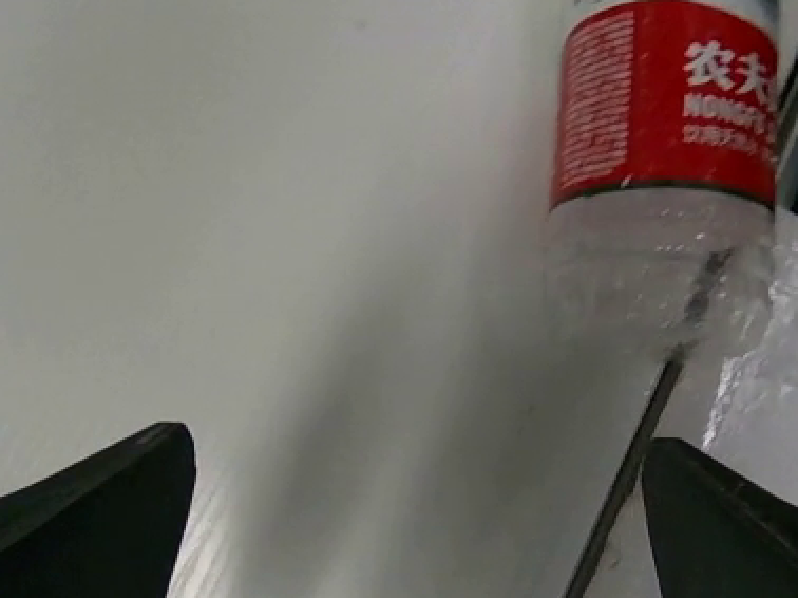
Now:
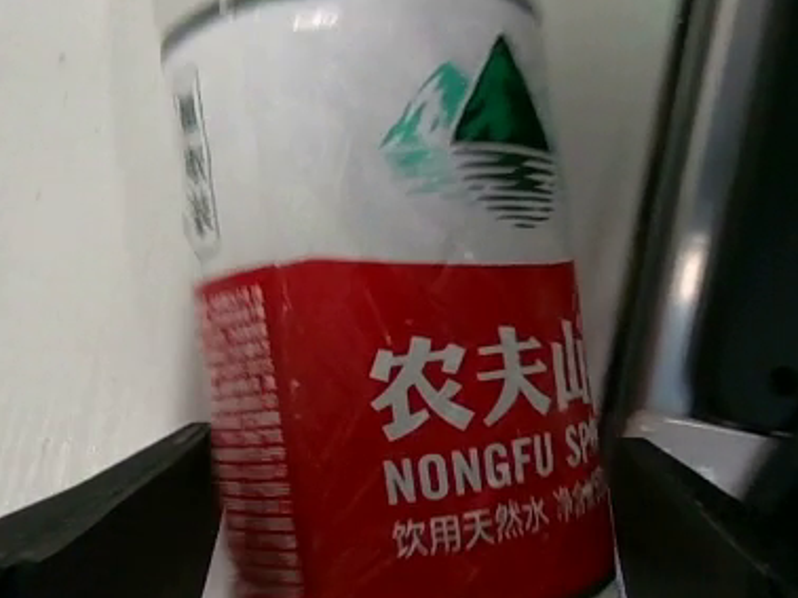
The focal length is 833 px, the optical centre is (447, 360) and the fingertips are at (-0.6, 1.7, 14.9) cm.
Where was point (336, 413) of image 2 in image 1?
[664, 69]
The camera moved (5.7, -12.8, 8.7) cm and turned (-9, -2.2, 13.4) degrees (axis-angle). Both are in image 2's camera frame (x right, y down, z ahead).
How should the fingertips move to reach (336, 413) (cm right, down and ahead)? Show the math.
Match in image 1: (664, 69)
Lens distortion: small
With the camera's turn undone = (664, 69) rotated by (9, 2.2, -13.4) degrees = (620, -142)
Disparity in y = -142 - 413 = -555 px
Pixels from centre = -142 - 360 = -502 px
Depth = (focal length * move down - pixels from centre * move ahead) / disparity = (833 * (-12.8) - (-502) * 8.7) / (-555) = (-10662.4 - (-4367.4)) / (-555) = -6295 / (-555) = 11.3 cm
Right of the camera = (x - centre x) * depth / focal length = (336 - 447) * 11.3 / 833 = -1.5 cm
Down from the camera = (y - centre y) * depth / focal length = (413 - 360) * 11.3 / 833 = 0.7 cm
Offset = (right, down, depth) - fingertips = (-1.5, 0.7, 11.3) - (-0.6, 1.7, 14.9) = (-0.9, -1.0, -3.6) cm
Between the fingers? no
